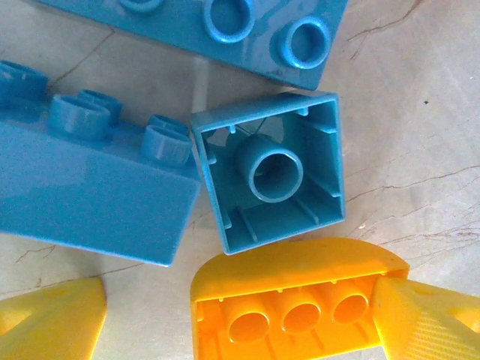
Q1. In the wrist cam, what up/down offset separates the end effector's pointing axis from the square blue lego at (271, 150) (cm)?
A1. up: 5.0 cm

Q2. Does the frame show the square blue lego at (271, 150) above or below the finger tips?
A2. above

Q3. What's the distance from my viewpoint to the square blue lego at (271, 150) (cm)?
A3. 6.5 cm

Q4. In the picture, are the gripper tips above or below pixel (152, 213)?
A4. below

